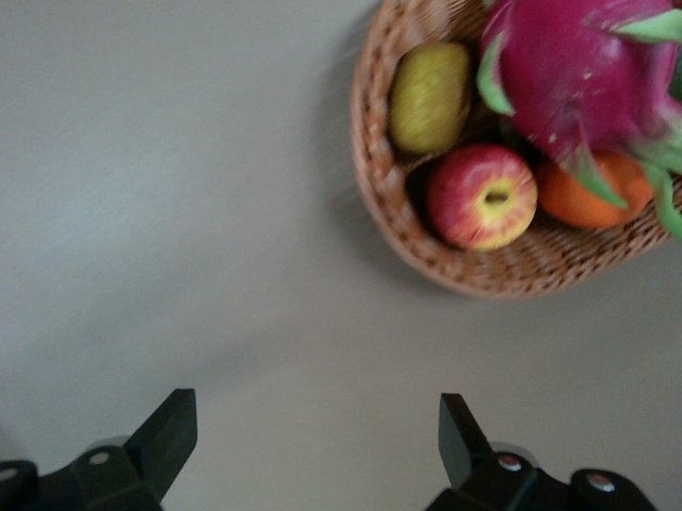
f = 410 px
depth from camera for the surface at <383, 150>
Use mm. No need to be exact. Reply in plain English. Looks like 260 millimeters.
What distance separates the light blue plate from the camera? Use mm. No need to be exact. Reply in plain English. I can't find the light blue plate in this picture.
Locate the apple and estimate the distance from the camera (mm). <482, 196>, 262 millimeters
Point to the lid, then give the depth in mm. I'd need a view that shows the lid, and this one doesn't.
